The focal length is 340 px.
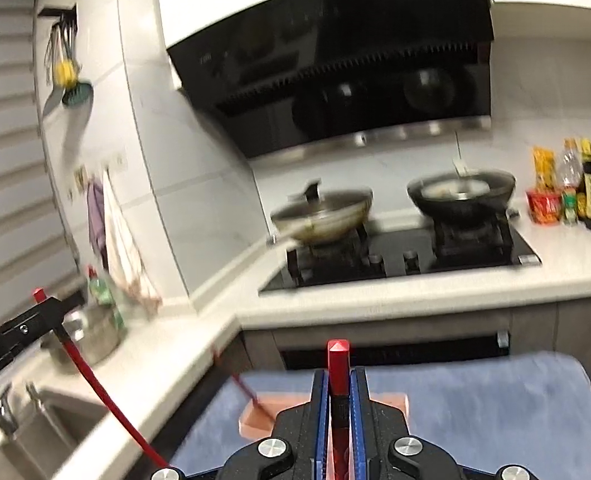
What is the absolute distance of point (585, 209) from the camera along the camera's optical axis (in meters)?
0.817

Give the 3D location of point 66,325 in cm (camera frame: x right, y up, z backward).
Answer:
(-73.1, -23.0, -88.7)

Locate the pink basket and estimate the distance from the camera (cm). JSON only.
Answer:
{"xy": [255, 417], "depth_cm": 37.5}

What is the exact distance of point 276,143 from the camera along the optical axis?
4.053 feet

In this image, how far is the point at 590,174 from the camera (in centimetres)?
73.5

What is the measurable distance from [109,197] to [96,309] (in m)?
0.342

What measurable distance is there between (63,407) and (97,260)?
0.513 meters

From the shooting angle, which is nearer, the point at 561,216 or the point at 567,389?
the point at 567,389

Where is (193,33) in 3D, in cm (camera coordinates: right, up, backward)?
(-31.4, 61.6, -86.0)

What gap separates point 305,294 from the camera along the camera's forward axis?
2.901ft

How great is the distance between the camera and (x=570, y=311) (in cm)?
59.4

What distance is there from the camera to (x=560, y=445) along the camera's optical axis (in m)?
0.294

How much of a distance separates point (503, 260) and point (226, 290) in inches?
31.88

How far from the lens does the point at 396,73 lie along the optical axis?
0.949 m

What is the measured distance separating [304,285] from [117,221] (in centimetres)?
57.5

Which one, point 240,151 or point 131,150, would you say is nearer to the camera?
point 131,150

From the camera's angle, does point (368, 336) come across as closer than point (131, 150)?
Yes

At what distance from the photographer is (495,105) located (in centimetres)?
101.2
